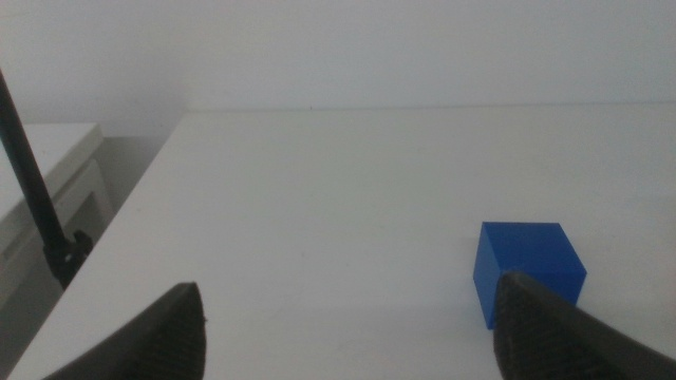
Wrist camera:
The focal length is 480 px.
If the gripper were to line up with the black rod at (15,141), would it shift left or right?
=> left
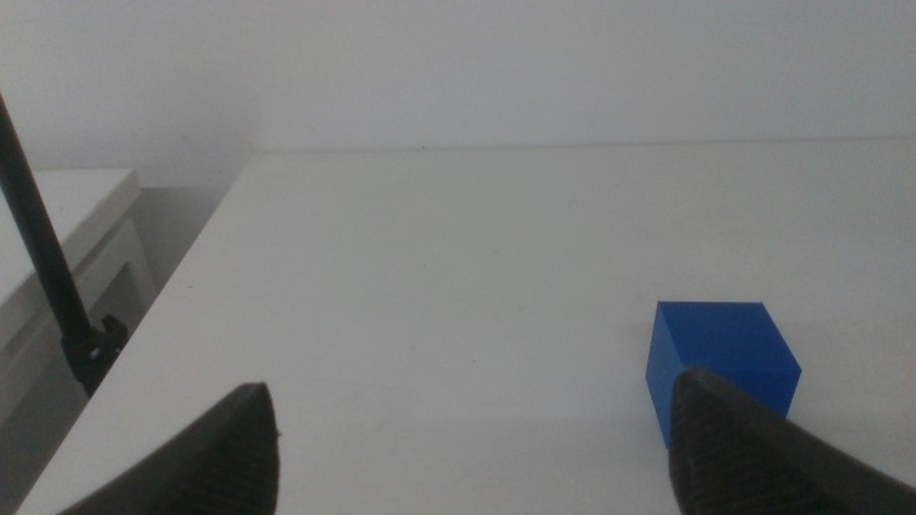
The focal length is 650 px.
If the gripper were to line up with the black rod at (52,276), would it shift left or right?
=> left
